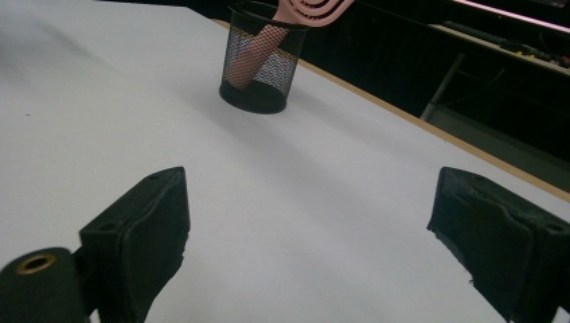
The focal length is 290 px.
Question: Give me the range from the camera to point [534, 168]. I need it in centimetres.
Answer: Its depth is about 146.2 cm.

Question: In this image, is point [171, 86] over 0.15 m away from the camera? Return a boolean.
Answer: true

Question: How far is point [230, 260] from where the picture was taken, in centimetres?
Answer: About 17.1 cm.

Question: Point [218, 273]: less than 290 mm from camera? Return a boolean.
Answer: true

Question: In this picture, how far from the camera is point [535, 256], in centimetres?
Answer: Maybe 6.1 cm.

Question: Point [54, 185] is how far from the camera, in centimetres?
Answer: The camera is 18.1 cm from point [54, 185].

